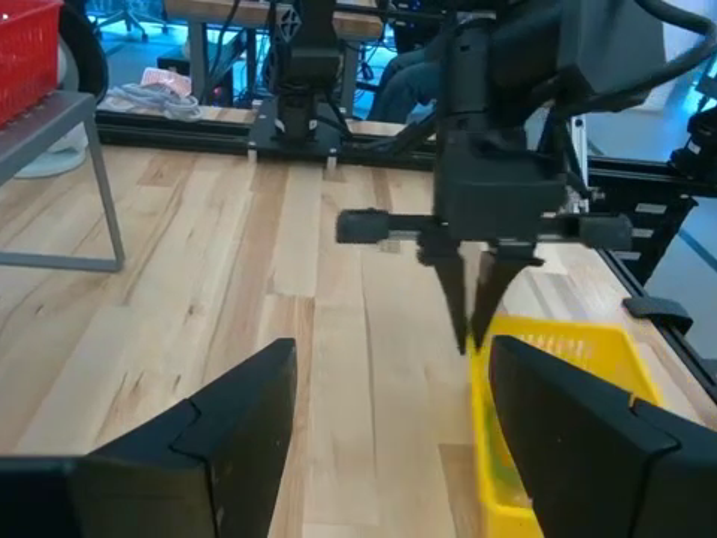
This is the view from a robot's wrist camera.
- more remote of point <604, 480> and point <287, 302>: Point <287, 302>.
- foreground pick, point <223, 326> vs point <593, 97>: Point <593, 97>.
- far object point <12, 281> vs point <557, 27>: Point <12, 281>.
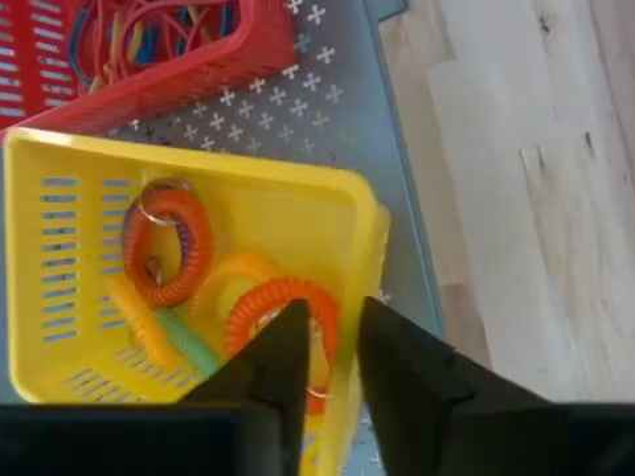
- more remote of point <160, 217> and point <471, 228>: Point <471, 228>.
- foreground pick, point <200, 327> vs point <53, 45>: Point <200, 327>.
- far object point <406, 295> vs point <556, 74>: Point <556, 74>.
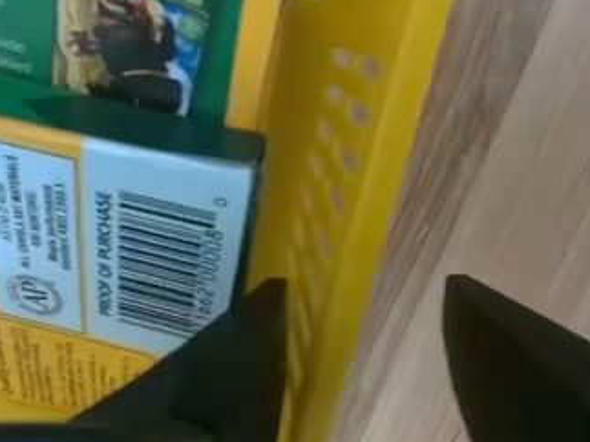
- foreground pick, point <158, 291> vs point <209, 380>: Point <209, 380>.
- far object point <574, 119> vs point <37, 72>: Point <574, 119>.
